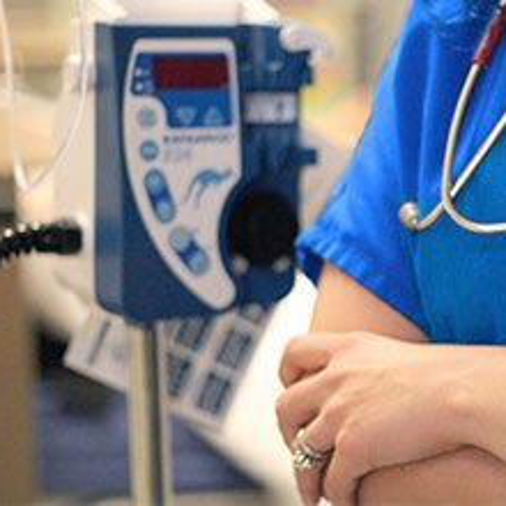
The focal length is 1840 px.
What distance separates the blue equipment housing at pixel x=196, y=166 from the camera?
117.4 centimetres
